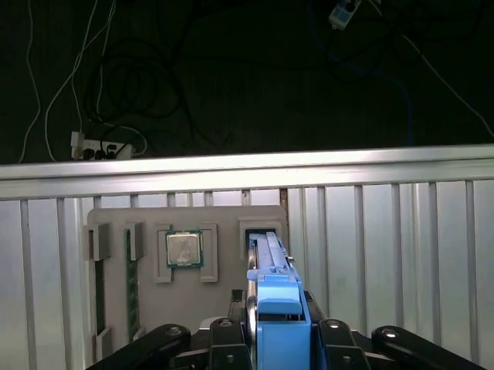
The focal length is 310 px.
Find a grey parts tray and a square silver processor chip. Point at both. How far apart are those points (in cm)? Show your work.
Grey parts tray: pixel (141, 293), depth: about 31.9 cm
Square silver processor chip: pixel (184, 248), depth: about 30.6 cm
Gap in the image plane: about 6.9 cm
Depth gap = 31.9 - 30.6 = 1.3 cm
Total distance = sqrt(gap in the image plane^2 + depth gap^2) = sqrt(6.9^2 + 1.3^2) = 7.0 cm
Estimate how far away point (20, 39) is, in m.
1.159
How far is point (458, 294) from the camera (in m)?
0.327
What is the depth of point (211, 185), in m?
0.326
